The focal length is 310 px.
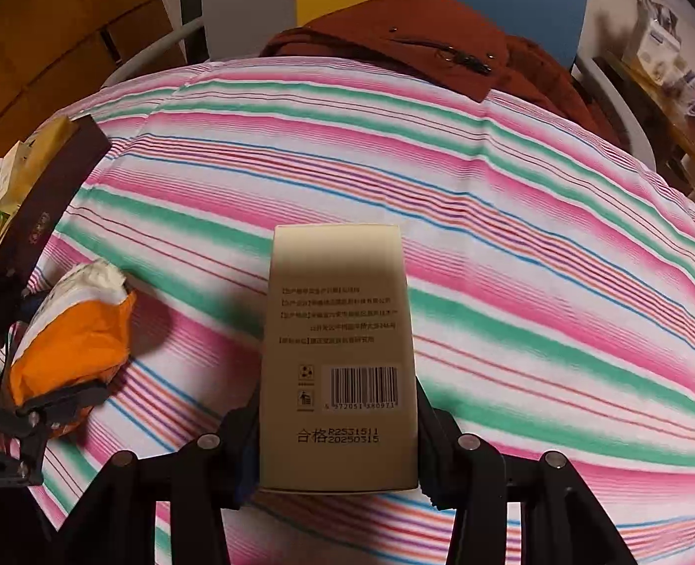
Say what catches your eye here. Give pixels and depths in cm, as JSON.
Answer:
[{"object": "striped cloth", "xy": [511, 262], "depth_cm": 16.3}, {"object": "packet", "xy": [75, 336], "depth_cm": 9.2}, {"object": "beige carton", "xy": [338, 351], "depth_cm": 9.6}]

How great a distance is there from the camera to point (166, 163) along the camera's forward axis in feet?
0.705

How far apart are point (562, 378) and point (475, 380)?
0.055m

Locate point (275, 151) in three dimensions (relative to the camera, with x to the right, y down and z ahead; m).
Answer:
(-0.053, -0.099, 0.210)

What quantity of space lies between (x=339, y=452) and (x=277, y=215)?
14.4cm

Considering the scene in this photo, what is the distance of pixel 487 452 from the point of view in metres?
0.070

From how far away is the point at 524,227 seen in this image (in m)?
0.173

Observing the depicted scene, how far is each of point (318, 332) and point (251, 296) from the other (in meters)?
0.074

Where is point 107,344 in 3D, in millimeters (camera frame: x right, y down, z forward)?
(-104, 25, 100)

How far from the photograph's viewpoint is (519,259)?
0.538 ft

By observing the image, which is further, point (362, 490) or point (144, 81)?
point (144, 81)

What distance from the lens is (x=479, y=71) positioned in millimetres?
227

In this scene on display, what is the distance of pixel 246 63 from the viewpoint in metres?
0.299

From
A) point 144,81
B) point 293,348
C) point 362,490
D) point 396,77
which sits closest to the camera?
point 362,490

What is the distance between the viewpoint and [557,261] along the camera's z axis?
0.162 meters

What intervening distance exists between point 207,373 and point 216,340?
0.019 meters

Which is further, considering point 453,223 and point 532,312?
point 453,223

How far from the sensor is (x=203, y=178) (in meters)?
0.203
